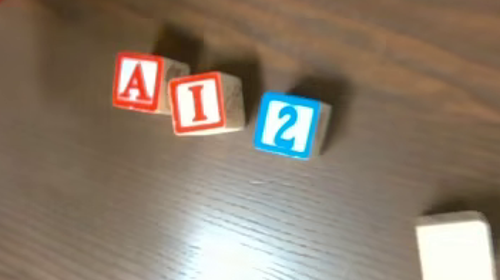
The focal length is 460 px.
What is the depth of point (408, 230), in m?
0.25
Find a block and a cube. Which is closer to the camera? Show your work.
Block: pixel (452, 233), depth ≈ 21.4 cm
Cube: pixel (207, 95), depth ≈ 24.0 cm
Comparison: 21.4 < 24.0
Answer: block
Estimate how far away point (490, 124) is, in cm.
23.3
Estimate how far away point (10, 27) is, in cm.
30.8
